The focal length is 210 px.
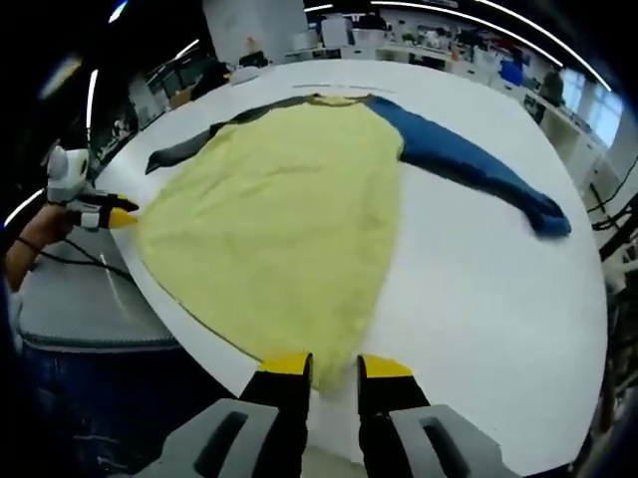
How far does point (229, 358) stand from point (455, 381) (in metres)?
0.160

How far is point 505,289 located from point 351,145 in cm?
22.9

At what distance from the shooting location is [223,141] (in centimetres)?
30.4

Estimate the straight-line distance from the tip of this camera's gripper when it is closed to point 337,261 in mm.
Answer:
62

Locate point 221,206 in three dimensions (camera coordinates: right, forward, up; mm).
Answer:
(-121, 211, 57)

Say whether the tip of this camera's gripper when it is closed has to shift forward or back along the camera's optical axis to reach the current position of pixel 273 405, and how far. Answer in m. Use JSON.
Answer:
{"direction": "back", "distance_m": 0.064}

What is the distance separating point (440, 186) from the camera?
0.191 metres

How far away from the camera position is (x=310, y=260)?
6.45 inches

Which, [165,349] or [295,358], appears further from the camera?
[165,349]

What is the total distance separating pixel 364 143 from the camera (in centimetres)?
23.3

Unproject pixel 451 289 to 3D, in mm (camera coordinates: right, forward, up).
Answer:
(91, 139, -24)

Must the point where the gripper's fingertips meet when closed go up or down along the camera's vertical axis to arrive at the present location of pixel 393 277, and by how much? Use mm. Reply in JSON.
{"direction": "up", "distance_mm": 40}

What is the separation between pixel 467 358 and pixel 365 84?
0.594m

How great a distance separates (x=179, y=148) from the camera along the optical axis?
1.106ft

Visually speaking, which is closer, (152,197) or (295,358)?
(295,358)

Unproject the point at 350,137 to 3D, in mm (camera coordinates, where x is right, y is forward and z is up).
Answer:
(27, 245, 156)

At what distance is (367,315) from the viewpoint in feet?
0.449

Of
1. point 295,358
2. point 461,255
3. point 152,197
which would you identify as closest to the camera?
point 295,358

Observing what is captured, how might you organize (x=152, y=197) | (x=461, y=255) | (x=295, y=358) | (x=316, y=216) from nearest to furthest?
1. (x=295, y=358)
2. (x=461, y=255)
3. (x=316, y=216)
4. (x=152, y=197)

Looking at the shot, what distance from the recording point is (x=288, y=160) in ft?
0.774

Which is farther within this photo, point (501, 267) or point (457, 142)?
point (457, 142)

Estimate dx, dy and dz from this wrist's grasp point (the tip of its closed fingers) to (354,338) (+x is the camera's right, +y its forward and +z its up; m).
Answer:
(0.005, 0.003, 0.003)

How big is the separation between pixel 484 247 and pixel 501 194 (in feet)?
0.314

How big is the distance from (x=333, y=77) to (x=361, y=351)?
27.50 inches

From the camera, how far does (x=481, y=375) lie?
4.03 inches

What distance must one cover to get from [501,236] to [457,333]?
111mm

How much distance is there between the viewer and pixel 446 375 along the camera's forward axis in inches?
4.29
